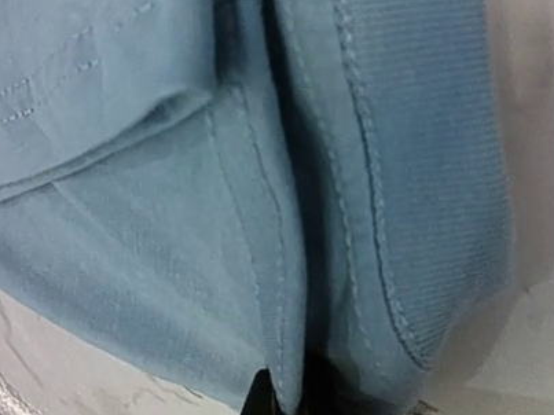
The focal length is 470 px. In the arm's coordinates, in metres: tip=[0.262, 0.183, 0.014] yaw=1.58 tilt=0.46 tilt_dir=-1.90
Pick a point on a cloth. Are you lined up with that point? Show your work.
Cloth: pixel (167, 63)
Going straight down, the gripper lands at: (288, 373)
Error right in the picture ≈ -0.017 m
Error up in the picture ≈ 0.068 m
Picture right, in the arm's axes = (cos(yaw), sin(yaw)) = (cos(1.58), sin(1.58)) = (-0.009, 1.000)
Picture up, in the arm's axes = (-sin(yaw), cos(yaw)) = (-1.000, -0.009)
Move = error right * picture right + error up * picture up = -0.017 * (-0.009, 1.000) + 0.068 * (-1.000, -0.009) = (-0.068, -0.018) m
Goal = tip + move = (0.262, 0.183) + (-0.068, -0.018) = (0.194, 0.165) m
Distance to move = sqrt((-0.068)^2 + (-0.018)^2) = 0.070 m
Lined up (within 0.02 m)? 0.070 >= 0.02, so no
